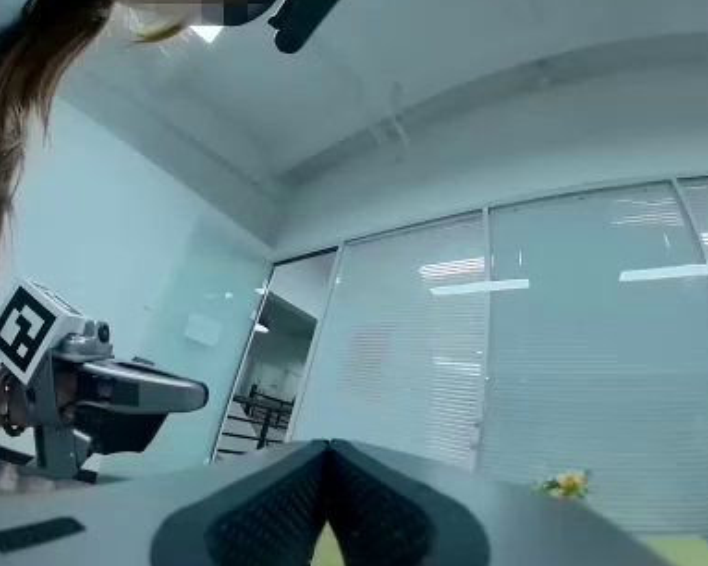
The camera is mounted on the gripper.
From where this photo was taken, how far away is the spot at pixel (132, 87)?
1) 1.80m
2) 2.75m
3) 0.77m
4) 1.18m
1)
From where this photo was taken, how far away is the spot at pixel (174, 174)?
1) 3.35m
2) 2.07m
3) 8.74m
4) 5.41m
2)
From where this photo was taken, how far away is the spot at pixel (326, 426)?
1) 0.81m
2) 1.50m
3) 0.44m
2)
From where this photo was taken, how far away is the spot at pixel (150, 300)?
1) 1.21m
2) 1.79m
2)
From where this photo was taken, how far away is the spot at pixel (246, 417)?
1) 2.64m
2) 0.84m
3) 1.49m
1)
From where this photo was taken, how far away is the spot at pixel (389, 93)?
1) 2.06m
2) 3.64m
1)
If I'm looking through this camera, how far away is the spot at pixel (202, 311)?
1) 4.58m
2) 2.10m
2)
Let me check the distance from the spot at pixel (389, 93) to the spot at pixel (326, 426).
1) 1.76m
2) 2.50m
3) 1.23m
2)
